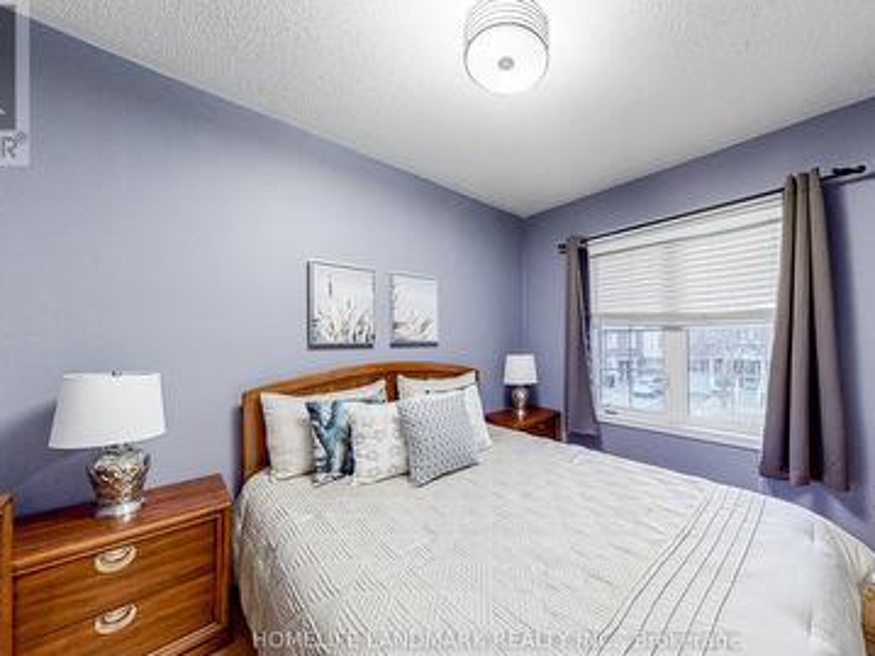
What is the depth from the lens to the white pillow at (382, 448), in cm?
184.2
